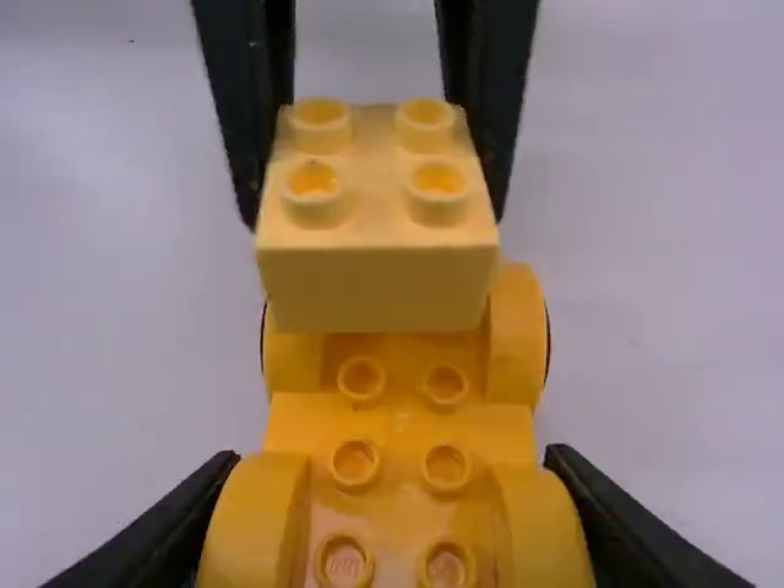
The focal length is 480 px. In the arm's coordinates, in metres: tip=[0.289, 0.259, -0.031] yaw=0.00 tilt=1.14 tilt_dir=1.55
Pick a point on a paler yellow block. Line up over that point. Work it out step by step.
Paler yellow block: at (376, 233)
Where the gripper would land: (397, 475)
Error right in the image ≈ -0.004 m
Error up in the image ≈ 0.013 m
Image right, in the arm's axes = (cos(yaw), sin(yaw)) = (cos(0.00), sin(0.00)) = (1.000, 0.000)
Image up, in the arm's axes = (-sin(yaw), cos(yaw)) = (0.000, 1.000)
Move = error right × image right + error up × image up = -0.004 × (1.000, 0.000) + 0.013 × (0.000, 1.000) = (-0.004, 0.013) m
Target = tip + move = (0.289, 0.259) + (-0.004, 0.013) = (0.285, 0.272) m
Length of the move = √((-0.004)² + 0.013²) = 0.014 m
Lined up already (within 0.02 m)? 0.014 < 0.02, so yes
